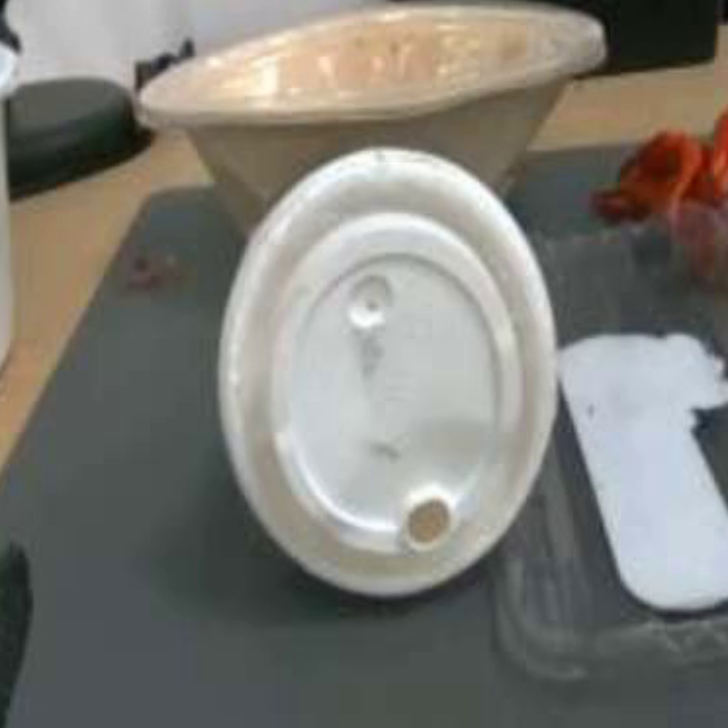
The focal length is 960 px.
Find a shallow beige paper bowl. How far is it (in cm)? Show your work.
Pixel: (310, 118)
Opposite edges: (191, 137), (570, 77)
Size in the image = sqrt((570 - 191)^2 + (137 - 77)^2) = 384 px
Physical size ≈ 16.3 cm
Depth = focal length * physical size / size in the image = 960 * 16.3 / 384 = 40.8 cm
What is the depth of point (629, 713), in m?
0.227
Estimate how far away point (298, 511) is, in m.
0.250
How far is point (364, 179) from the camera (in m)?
0.242
